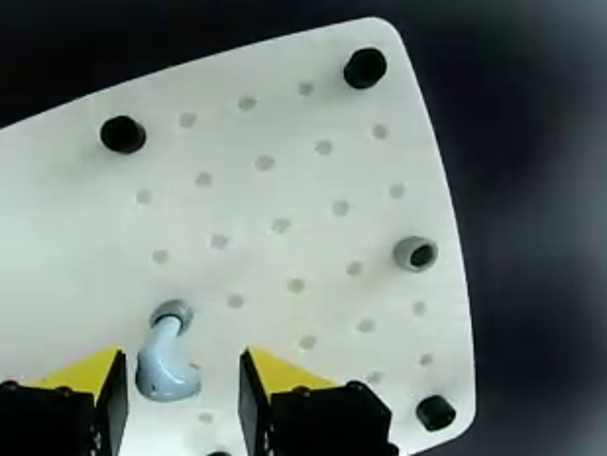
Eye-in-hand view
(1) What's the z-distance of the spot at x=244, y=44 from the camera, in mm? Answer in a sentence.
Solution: The depth of the spot at x=244, y=44 is 134 millimeters.
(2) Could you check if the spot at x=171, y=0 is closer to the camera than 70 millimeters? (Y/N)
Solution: N.
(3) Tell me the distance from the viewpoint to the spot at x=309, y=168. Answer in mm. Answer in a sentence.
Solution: The picture puts the spot at x=309, y=168 at a depth of 133 millimeters.
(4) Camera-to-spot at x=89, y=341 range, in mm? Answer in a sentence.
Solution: Along the camera's viewing axis, the spot at x=89, y=341 is 126 millimeters out.
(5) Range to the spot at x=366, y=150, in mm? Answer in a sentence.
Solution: Looking through the camera, the spot at x=366, y=150 is about 135 millimeters away.
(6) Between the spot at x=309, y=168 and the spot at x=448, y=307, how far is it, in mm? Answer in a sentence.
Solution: The spot at x=448, y=307 and the spot at x=309, y=168 are 70 millimeters apart.
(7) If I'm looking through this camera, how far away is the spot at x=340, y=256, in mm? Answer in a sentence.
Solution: Relative to the camera, the spot at x=340, y=256 sits at a depth of 135 millimeters.
